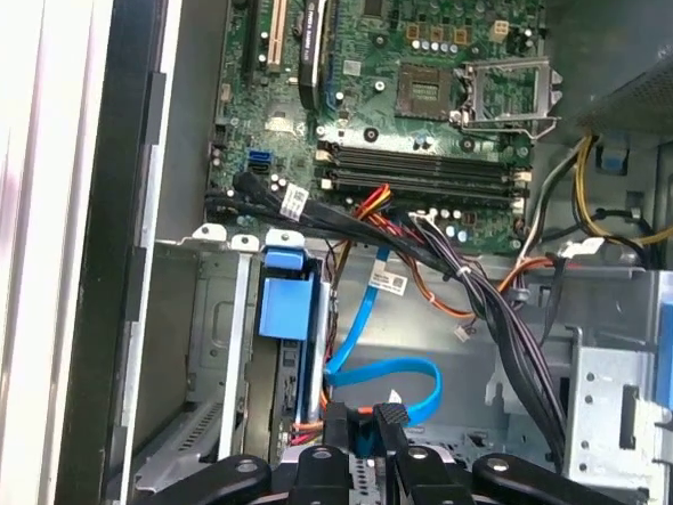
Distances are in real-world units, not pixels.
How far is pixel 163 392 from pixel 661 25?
1.136 ft

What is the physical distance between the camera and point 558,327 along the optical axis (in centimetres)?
34.6

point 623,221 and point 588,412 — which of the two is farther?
point 623,221

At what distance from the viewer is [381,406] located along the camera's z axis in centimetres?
15.9

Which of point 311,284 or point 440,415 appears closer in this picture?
point 311,284

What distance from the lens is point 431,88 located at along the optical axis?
0.350 m

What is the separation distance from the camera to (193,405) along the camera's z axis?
350 millimetres

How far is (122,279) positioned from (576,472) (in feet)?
0.703

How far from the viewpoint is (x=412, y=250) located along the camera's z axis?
28.7cm

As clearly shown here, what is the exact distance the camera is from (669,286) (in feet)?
0.664

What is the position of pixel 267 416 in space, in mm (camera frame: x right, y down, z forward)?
(-32, 75, 207)

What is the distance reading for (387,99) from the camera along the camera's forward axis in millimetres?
350

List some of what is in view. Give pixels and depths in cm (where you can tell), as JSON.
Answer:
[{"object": "looping blue cable", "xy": [397, 366]}, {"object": "disk", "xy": [286, 312], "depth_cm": 20.4}, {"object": "cage", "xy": [199, 347], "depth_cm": 35.6}]

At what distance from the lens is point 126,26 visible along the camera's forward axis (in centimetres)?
18.7

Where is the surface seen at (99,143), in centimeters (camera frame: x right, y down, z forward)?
(-9.9, -4.6, 18.6)

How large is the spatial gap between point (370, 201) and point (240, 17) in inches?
7.58

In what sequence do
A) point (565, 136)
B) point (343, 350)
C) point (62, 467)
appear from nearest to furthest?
point (62, 467) → point (343, 350) → point (565, 136)

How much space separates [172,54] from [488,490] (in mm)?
200
